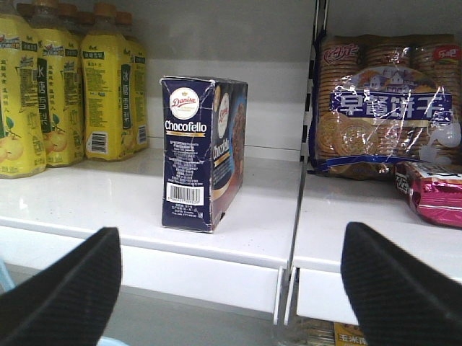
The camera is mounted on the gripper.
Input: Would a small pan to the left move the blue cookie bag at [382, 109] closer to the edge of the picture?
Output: yes
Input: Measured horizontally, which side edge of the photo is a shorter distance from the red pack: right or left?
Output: right
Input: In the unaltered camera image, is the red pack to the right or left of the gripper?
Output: right
